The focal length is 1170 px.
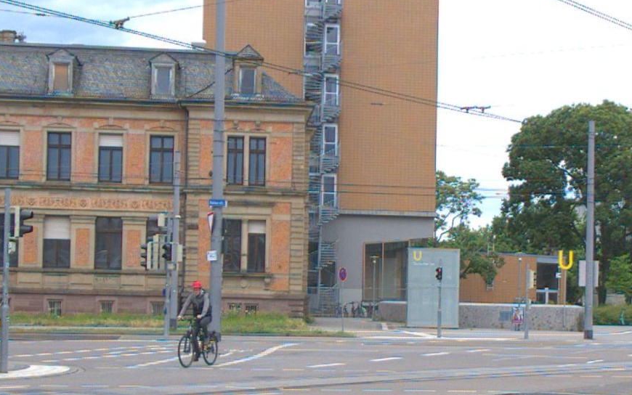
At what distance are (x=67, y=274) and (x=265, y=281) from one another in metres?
10.1

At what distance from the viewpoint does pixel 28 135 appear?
6069cm

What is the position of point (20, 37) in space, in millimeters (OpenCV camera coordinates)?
(-16605, -8538, 66938)

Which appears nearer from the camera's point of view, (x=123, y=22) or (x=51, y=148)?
(x=123, y=22)

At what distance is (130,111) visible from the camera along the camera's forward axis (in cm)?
6113

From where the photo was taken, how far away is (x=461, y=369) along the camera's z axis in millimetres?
26355

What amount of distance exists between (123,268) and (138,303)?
1891 mm

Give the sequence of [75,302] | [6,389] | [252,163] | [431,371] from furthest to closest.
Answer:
[252,163], [75,302], [431,371], [6,389]

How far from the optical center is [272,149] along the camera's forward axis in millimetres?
60792

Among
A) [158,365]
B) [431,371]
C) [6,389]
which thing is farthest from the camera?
[158,365]

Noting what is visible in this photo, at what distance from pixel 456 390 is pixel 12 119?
149 feet

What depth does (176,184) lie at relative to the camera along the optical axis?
61.1m

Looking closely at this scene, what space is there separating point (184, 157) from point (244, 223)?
181 inches

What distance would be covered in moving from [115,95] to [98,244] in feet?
31.5

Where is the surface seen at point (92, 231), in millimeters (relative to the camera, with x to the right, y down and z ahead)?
(-11494, 1710, 60548)

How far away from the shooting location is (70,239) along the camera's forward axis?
6052 centimetres

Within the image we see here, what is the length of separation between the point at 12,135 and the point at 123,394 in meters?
45.2

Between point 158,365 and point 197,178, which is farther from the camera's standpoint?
point 197,178

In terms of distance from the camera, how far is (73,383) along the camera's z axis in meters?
20.7

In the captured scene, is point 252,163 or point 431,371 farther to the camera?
point 252,163

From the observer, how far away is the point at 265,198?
60.5 m

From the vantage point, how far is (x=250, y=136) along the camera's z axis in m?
60.9

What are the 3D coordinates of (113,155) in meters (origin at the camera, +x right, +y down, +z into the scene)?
(-11.47, -2.29, 67.14)
